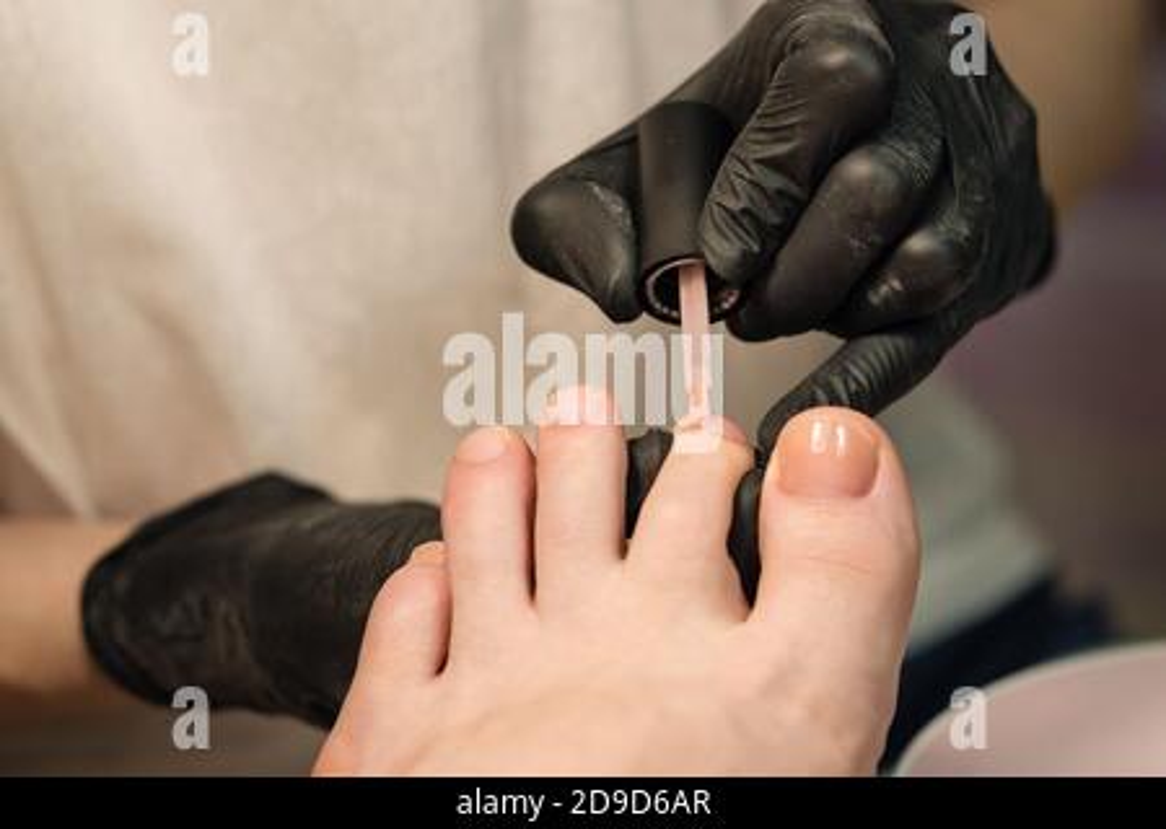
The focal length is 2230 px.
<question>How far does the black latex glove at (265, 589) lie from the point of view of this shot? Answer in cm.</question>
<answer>Its depth is about 53.4 centimeters.</answer>
